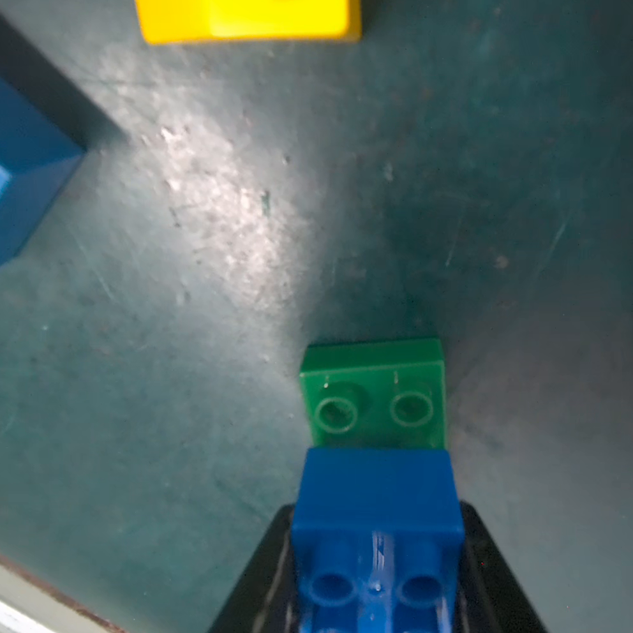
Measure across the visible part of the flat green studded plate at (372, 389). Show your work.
Actual span ≈ 3.1 cm
Edge pixels: (303, 396), (444, 393)
Span in pixels = √((444 - 303)² + (396 - 393)²) = 141 px
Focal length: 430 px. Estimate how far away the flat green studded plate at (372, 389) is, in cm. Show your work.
Depth = focal length × actual span / span in pixels = 430 × 3.1 / 141 = 9.5 cm
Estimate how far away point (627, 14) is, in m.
0.07
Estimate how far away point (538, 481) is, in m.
0.12
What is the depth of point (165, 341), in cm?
10.3
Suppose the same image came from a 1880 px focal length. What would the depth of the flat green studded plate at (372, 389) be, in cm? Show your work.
Depth = focal length × actual span / span in pixels = 1880 × 3.1 / 141 = 41.3 cm
